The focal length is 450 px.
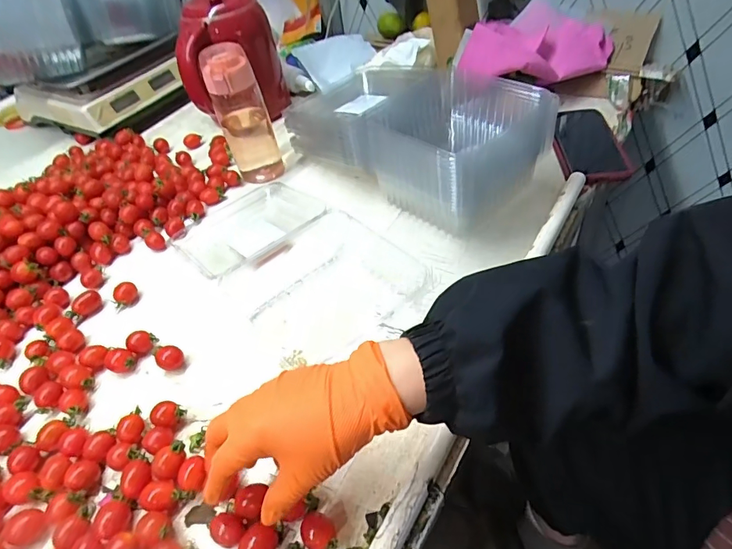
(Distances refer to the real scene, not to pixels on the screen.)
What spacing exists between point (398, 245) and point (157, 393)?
302 millimetres

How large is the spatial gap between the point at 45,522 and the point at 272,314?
258 millimetres

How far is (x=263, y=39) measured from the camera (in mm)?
778

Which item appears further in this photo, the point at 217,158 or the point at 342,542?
the point at 217,158

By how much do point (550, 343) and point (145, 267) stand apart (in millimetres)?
514

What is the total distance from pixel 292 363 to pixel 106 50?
2.791ft

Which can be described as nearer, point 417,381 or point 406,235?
point 417,381

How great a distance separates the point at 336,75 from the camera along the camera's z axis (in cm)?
91.3

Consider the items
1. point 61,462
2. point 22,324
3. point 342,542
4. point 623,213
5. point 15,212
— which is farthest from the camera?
point 623,213

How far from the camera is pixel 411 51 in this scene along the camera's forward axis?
0.752 meters

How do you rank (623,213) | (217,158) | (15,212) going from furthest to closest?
(623,213) > (217,158) > (15,212)

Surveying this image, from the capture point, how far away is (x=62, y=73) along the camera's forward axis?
0.814m

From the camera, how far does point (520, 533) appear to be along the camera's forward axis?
575mm

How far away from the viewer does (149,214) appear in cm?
64.0

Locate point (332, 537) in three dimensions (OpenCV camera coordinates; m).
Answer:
(-0.024, 0.187, 0.319)

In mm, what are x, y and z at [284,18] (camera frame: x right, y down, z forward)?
(-212, -662, 1159)

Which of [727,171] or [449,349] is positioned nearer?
[449,349]

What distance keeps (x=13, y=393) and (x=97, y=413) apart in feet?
0.310

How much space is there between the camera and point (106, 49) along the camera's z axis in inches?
36.07

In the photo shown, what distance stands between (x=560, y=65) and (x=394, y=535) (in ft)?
2.166

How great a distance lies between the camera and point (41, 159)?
2.863 feet

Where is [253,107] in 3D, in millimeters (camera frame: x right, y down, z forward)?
(-165, -243, 655)

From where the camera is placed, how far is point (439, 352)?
10.52 inches
